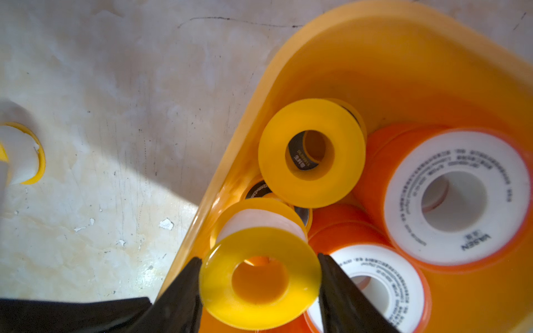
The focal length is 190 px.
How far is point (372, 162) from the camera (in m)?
0.114
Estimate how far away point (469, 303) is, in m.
0.109
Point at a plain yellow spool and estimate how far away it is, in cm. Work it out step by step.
Position in the image: (315, 188)
Edge pixels: (311, 98), (311, 207)
Span in pixels = 207 − 98 = 109 px
True span ≈ 5.8 cm
Distance = focal length × true span / span in pixels = 190 × 5.8 / 109 = 10.1 cm
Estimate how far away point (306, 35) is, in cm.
7.7
